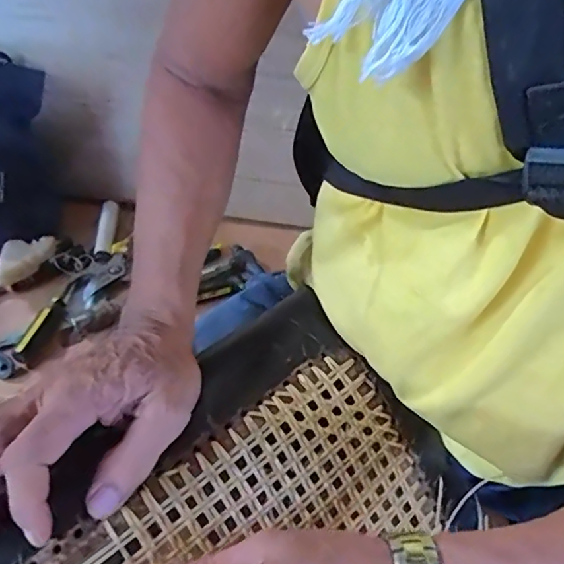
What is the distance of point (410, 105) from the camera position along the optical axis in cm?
22.7

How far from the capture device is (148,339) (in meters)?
0.338

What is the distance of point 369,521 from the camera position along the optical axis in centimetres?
36.0

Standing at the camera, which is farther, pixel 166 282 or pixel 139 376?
pixel 166 282

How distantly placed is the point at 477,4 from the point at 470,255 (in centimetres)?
12.0

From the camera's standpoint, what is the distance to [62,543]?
0.933ft

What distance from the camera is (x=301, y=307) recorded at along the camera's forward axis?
0.438 meters

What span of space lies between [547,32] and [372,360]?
0.764 feet

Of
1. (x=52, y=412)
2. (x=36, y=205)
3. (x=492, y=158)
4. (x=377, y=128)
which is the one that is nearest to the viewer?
(x=492, y=158)

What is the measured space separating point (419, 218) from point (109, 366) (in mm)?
197

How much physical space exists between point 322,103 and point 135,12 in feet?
1.854

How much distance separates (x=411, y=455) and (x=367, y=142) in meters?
0.239

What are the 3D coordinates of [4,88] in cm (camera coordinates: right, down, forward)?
(-33.1, -23.1, 63.1)

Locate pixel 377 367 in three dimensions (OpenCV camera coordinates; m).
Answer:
(0.066, 0.059, 0.364)

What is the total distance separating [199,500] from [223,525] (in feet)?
0.068

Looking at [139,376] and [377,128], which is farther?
[139,376]

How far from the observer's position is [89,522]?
0.291 meters

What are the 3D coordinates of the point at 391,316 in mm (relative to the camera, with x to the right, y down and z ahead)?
(66, 21, 318)

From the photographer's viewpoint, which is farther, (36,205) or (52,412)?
(36,205)

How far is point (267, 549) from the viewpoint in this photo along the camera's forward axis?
26.9cm

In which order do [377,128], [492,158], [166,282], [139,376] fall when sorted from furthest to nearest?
[166,282], [139,376], [377,128], [492,158]

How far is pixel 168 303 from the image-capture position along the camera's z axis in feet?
1.160

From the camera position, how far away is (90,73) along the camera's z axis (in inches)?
27.77
